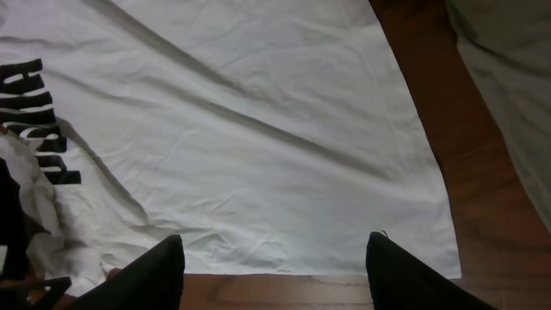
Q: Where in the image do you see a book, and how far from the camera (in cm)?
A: I'd need a view that shows the book, and this one doesn't.
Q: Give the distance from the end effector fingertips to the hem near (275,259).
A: 24.5 centimetres
